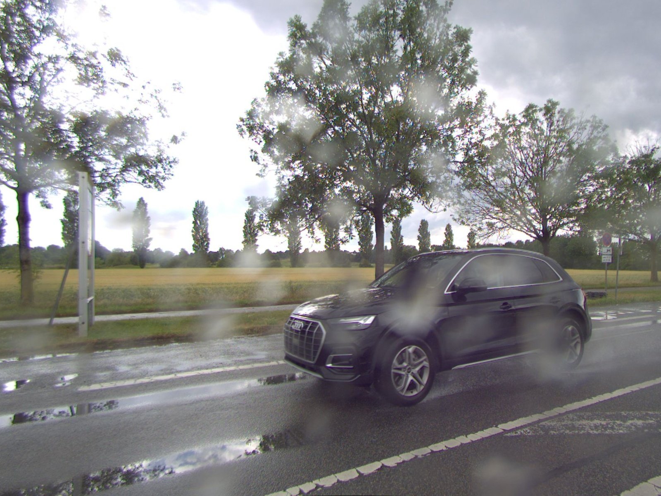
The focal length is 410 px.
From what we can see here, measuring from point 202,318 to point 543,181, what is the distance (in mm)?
21648

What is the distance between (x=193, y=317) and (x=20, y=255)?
7276 millimetres

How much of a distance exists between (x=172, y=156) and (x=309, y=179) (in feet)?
17.7

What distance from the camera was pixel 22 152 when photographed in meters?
13.7

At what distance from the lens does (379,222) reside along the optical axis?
2059cm

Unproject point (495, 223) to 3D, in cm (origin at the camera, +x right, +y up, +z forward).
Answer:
(1109, 155, 2667)

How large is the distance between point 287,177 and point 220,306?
291 inches

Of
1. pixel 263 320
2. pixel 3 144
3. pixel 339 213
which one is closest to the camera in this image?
pixel 263 320

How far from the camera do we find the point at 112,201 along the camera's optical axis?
55.9 feet

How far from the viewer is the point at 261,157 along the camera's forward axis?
19942mm

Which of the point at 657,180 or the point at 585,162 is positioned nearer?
the point at 585,162

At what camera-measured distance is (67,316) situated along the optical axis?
1179 centimetres

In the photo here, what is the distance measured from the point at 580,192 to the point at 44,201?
3051cm

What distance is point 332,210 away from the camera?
64.4 ft

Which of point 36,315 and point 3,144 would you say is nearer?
point 3,144

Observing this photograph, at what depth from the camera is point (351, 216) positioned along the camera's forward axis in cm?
2252

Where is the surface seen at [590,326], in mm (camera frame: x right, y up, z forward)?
(3842, -1106, 5776)

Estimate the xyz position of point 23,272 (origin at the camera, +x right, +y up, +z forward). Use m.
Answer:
(-10.11, -0.77, 14.05)

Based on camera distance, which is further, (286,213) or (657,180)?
(657,180)

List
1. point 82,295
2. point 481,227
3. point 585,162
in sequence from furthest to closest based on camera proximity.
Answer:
point 481,227, point 585,162, point 82,295

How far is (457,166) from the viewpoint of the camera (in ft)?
68.2

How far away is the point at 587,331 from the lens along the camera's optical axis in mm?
5845

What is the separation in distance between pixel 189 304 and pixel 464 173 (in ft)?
59.6
